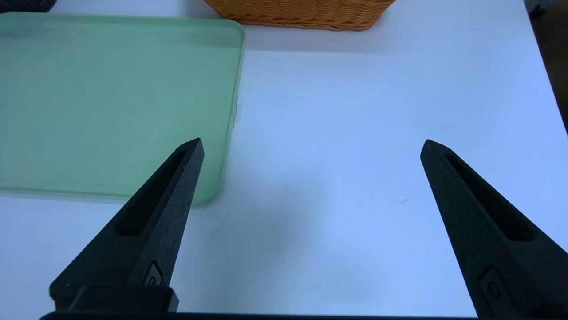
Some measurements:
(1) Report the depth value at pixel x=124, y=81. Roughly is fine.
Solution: About 38 centimeters.
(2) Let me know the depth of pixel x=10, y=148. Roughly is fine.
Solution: About 35 centimeters.
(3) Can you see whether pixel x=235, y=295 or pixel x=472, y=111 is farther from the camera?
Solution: Pixel x=472, y=111.
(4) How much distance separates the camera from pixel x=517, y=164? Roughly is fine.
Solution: About 34 centimeters.
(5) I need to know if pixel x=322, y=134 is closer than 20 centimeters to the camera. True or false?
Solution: False.
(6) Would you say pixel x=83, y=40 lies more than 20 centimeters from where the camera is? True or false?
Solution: True.
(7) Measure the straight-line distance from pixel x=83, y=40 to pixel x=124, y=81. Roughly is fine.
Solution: About 10 centimeters.
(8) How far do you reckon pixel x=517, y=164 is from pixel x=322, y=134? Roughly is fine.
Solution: About 23 centimeters.
